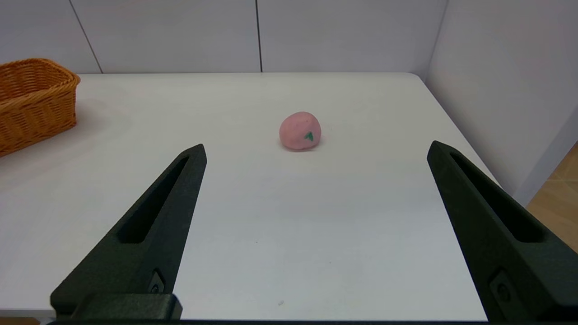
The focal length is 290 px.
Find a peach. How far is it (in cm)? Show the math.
Location: (300, 130)
Edge pixels: (279, 131), (321, 131)
Size in the image = 321 - 279 = 42 px
Real size: about 6.0 cm
Distance = focal length * real size / size in the image = 290 * 6.0 / 42 = 41.4 cm
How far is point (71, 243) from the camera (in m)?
0.31
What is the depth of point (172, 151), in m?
0.43
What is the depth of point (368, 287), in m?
0.26
